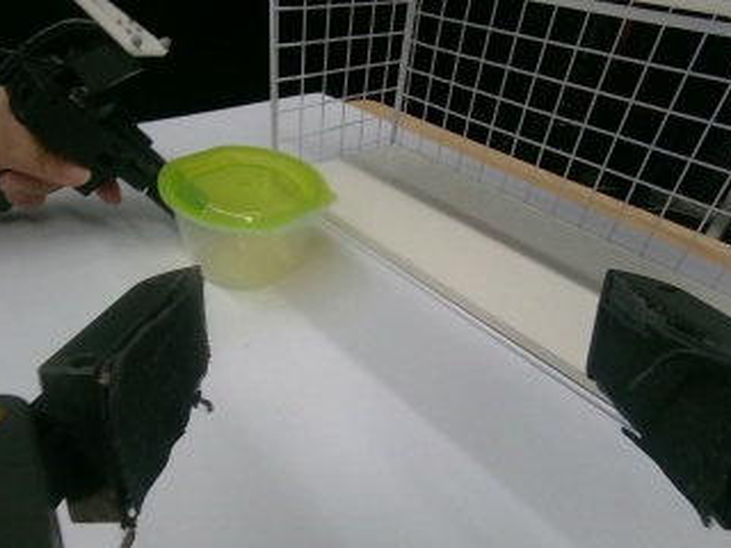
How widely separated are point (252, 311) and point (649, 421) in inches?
10.24

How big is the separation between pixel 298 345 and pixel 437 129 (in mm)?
421

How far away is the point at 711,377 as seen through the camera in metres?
0.07

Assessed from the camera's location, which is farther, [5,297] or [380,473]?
[5,297]

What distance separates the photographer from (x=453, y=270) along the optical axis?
1.145 ft

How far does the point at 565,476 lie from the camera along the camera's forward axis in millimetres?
241

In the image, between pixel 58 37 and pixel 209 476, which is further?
pixel 58 37

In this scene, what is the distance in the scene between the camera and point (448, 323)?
32.5 centimetres

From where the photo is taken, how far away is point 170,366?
77 millimetres

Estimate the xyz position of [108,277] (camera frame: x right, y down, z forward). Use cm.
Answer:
(-17.1, 0.2, 32.4)

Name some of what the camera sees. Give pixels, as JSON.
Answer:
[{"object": "container", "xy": [245, 215]}]

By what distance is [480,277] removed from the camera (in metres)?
0.34

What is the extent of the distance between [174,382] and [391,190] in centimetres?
37.5

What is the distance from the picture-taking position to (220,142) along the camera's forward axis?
524mm

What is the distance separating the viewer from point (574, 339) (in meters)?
0.30

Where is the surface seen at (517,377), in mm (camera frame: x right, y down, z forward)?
(88, 60, 291)

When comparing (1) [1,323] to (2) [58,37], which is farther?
(2) [58,37]

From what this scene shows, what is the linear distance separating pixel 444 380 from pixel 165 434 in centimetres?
22.3
